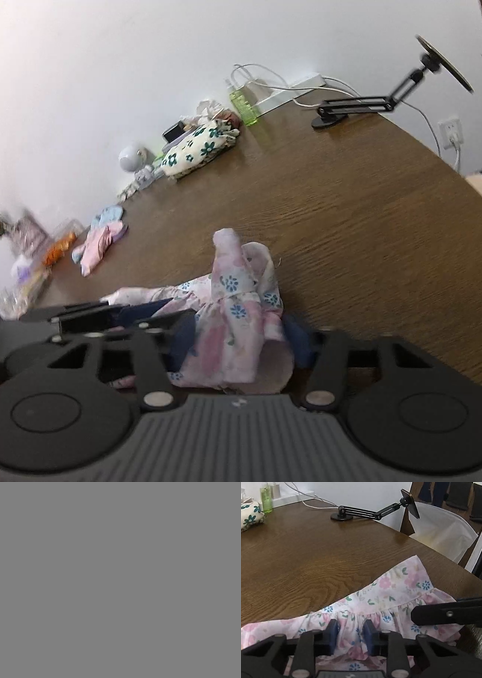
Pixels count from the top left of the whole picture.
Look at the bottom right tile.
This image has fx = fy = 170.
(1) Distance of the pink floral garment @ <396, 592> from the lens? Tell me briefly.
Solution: The range from the camera to the pink floral garment @ <396, 592> is 6.5 inches.
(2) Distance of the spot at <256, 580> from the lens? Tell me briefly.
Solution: The range from the camera to the spot at <256, 580> is 8.5 inches.
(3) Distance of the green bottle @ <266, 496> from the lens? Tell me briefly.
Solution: The range from the camera to the green bottle @ <266, 496> is 17.3 inches.
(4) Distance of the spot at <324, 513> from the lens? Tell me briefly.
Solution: The range from the camera to the spot at <324, 513> is 17.7 inches.
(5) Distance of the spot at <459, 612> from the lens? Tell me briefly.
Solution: The range from the camera to the spot at <459, 612> is 4.4 inches.
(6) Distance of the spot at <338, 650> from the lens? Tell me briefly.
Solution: The range from the camera to the spot at <338, 650> is 5.3 inches.
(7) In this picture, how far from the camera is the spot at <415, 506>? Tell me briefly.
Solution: Along the camera's viewing axis, the spot at <415, 506> is 16.2 inches out.
